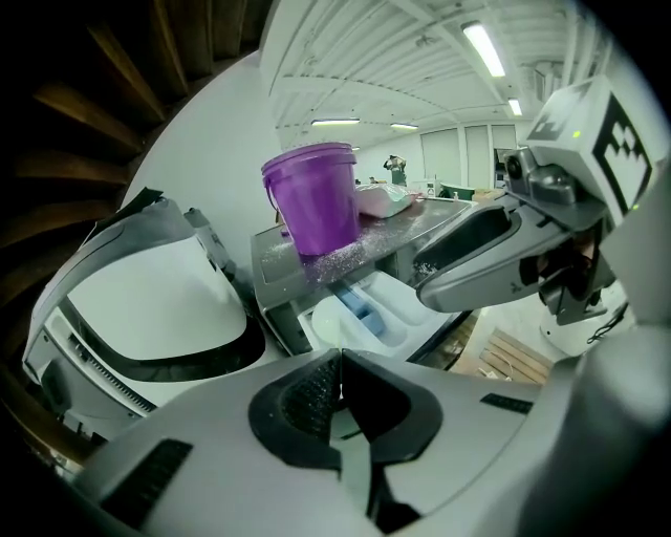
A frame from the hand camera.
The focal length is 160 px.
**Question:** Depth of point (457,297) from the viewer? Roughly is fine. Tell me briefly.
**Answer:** In camera coordinates, point (457,297) has a depth of 0.08 m.

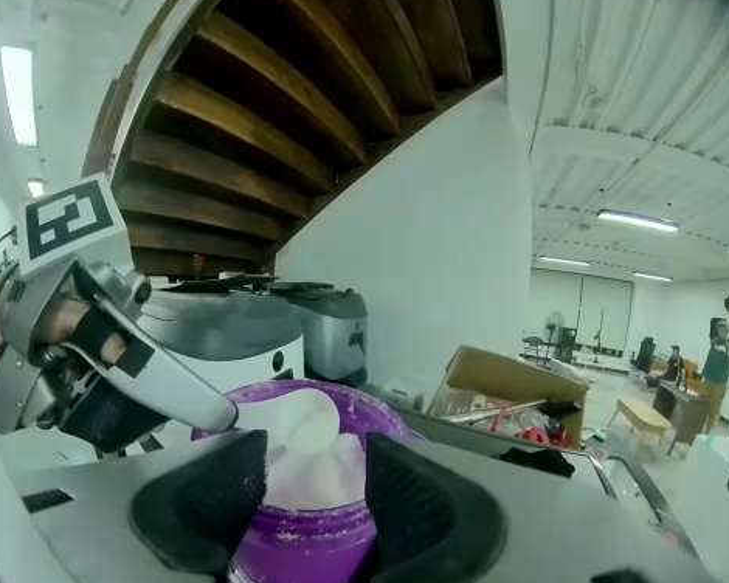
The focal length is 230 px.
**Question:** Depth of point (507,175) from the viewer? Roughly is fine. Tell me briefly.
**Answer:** In camera coordinates, point (507,175) has a depth of 1.26 m.

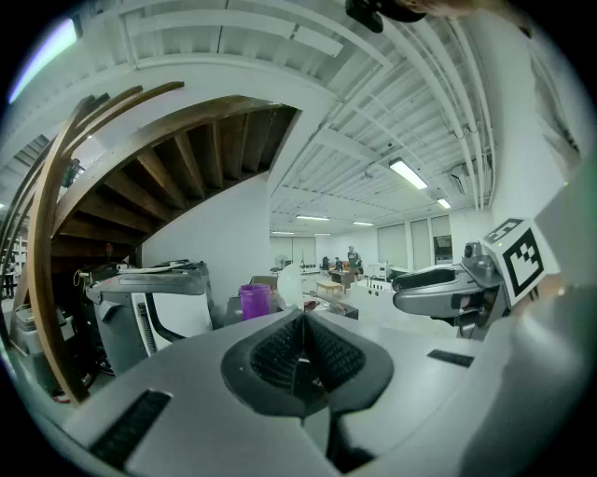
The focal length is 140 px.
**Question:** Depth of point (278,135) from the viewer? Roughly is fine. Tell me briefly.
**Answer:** In camera coordinates, point (278,135) has a depth of 1.46 m.

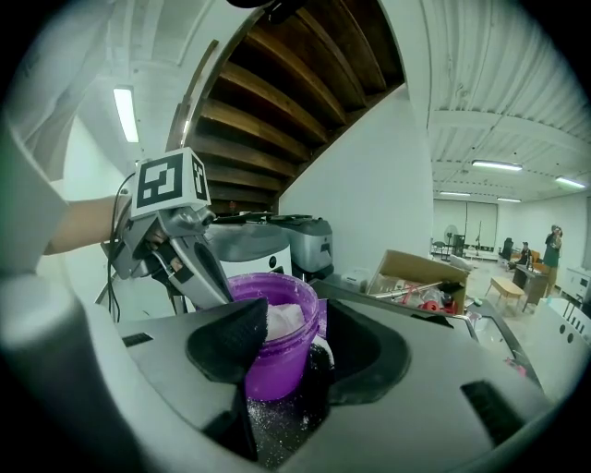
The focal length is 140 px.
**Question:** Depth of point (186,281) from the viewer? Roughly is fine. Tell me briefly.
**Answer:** In camera coordinates, point (186,281) has a depth of 0.11 m.

